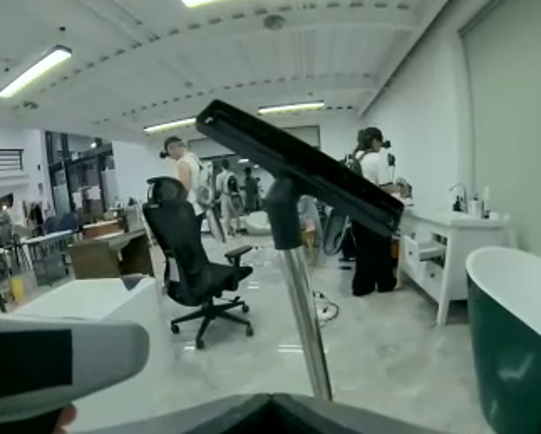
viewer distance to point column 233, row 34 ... 256 centimetres
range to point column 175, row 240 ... 153 centimetres
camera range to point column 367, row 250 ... 224 centimetres
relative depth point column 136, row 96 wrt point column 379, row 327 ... 240 centimetres
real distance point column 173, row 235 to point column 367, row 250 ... 167 centimetres
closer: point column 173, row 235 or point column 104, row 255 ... point column 173, row 235
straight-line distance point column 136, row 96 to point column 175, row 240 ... 378 centimetres
